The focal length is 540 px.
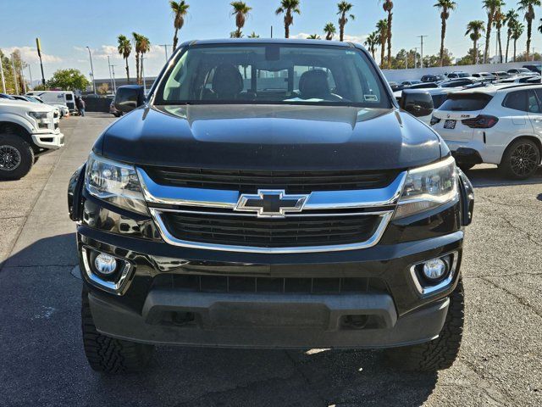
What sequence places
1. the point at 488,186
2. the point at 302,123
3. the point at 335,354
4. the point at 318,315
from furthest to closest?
the point at 488,186, the point at 335,354, the point at 302,123, the point at 318,315

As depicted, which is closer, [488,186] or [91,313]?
[91,313]

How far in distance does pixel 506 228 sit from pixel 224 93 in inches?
163

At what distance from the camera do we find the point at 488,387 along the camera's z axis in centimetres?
289

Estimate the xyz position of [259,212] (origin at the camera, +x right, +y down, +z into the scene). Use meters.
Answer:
(-0.05, 0.04, 2.26)

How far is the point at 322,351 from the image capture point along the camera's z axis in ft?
10.8

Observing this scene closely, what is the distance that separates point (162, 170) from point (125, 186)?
183mm

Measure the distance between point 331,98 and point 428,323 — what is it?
174cm

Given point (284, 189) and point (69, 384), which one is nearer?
point (284, 189)

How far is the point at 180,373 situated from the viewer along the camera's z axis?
3027 mm

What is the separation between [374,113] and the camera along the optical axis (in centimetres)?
310

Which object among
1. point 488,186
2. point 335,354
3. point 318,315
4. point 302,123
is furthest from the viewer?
point 488,186

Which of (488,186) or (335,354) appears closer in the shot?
(335,354)

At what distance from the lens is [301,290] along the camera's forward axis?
230 centimetres

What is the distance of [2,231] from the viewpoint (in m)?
6.30

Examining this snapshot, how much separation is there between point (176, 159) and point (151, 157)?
0.41ft

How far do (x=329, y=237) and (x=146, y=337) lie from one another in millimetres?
930

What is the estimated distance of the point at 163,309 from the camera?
228 centimetres

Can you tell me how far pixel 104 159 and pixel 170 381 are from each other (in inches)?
50.4

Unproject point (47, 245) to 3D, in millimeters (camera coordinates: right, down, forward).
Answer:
(-2342, 440, 5664)

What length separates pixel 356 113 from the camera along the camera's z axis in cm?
308

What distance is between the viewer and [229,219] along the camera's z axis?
7.50 ft

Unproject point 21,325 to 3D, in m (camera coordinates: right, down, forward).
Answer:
(-1.69, 0.82, 3.66)
